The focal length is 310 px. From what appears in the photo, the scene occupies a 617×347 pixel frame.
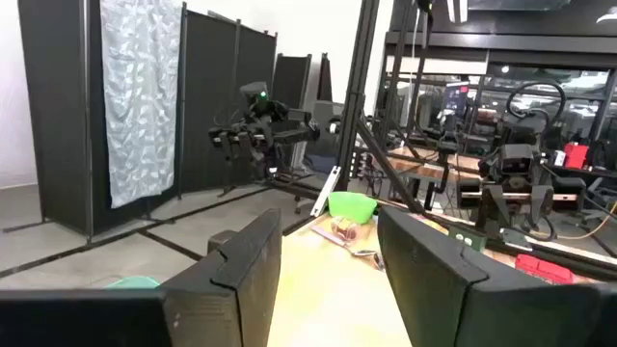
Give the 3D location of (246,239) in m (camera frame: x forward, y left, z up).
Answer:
(0.082, 0.016, -0.018)

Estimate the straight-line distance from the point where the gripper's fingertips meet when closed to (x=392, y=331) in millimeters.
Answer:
341

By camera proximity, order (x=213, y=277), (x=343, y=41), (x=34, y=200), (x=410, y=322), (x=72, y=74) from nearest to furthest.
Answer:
(x=213, y=277) → (x=410, y=322) → (x=72, y=74) → (x=34, y=200) → (x=343, y=41)

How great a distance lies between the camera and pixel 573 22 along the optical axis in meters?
3.698

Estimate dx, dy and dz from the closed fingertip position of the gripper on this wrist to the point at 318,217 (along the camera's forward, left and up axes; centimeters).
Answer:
(62.3, -1.6, -8.7)

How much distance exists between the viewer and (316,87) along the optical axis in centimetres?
372.4

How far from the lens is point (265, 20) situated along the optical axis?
3195 millimetres

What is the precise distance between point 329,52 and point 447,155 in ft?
7.684

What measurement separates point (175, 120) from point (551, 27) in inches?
174.64

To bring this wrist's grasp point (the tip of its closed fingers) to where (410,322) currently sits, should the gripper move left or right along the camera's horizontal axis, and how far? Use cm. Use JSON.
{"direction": "right", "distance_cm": 1.9}

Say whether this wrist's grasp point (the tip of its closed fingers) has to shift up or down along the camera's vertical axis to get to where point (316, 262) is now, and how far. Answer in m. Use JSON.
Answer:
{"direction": "down", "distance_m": 0.133}

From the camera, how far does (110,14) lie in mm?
1602

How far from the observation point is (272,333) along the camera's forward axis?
1.166 feet

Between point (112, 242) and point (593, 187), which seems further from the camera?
point (593, 187)

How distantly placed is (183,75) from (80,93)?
0.649 metres

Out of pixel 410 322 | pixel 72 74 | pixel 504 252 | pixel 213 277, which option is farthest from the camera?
pixel 72 74

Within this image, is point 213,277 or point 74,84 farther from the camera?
point 74,84

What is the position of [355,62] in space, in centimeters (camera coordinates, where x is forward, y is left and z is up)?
(77.5, -11.9, 27.1)

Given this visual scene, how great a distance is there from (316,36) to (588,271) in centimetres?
350.1

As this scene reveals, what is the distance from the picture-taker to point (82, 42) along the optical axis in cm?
155.5

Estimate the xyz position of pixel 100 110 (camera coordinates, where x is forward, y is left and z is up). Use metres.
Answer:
(1.713, 1.134, 0.339)

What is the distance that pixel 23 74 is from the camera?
2020mm

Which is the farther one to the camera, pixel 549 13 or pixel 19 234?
pixel 549 13

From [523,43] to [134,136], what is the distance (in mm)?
4498

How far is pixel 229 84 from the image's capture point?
8.037ft

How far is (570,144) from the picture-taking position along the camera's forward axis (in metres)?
3.494

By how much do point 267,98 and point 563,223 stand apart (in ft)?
14.814
